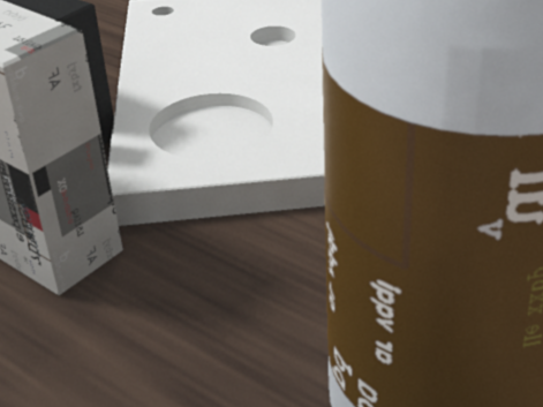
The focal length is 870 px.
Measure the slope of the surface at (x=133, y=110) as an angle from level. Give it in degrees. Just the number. 0
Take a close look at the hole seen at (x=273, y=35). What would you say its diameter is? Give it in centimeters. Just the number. 2.0
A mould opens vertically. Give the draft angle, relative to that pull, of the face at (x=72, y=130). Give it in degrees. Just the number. 0
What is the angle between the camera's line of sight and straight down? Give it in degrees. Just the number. 53
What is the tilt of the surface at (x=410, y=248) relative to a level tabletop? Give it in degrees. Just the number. 90
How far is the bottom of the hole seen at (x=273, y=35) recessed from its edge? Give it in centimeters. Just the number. 0.7
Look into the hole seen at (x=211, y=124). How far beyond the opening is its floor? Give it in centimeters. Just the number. 0.6
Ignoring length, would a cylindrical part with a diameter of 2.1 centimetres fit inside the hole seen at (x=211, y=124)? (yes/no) yes
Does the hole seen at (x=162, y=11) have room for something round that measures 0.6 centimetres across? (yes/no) yes
